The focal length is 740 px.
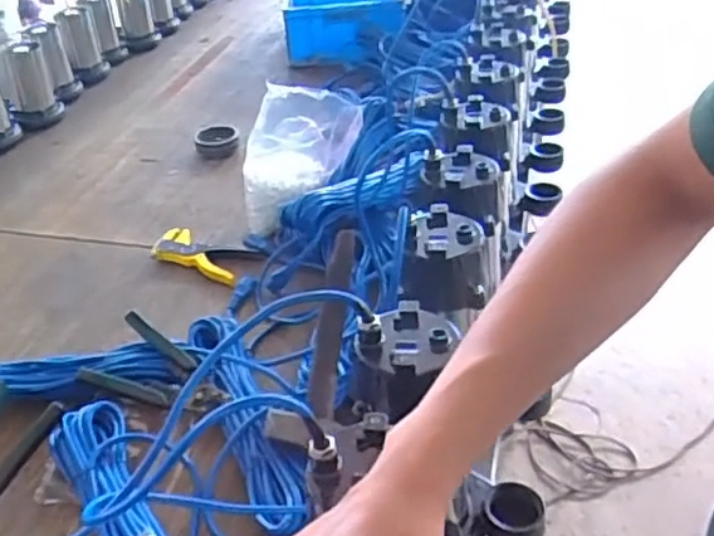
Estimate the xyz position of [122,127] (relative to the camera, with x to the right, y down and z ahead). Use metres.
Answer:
(-0.517, -0.310, 1.587)

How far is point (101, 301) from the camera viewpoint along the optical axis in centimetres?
109.4

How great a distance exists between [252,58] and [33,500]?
1409 mm

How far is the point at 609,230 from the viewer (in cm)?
45.7

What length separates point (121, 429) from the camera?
81.7cm

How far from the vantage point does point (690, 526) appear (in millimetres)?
1661

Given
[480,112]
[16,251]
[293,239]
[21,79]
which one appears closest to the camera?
[480,112]

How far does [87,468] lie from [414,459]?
476mm

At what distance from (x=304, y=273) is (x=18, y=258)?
1.667 ft

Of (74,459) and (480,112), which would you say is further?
(480,112)

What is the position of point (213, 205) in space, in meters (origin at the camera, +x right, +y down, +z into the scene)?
(-0.247, -0.107, 1.250)

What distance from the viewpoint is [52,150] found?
1.50 metres

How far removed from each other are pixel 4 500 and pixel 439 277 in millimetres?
530

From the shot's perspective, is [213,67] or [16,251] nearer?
[16,251]

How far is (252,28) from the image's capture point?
7.030 feet

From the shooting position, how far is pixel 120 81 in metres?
1.82

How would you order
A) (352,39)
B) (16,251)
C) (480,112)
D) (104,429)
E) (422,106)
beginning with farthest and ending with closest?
(352,39) → (422,106) → (16,251) → (480,112) → (104,429)

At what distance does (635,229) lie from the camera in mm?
462

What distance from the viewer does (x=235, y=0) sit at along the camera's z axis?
2390 mm

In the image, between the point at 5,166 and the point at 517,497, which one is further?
the point at 5,166

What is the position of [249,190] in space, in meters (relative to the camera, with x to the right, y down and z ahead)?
(-0.172, -0.124, 1.169)

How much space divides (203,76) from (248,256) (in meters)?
0.89

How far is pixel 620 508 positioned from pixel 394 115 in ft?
3.39
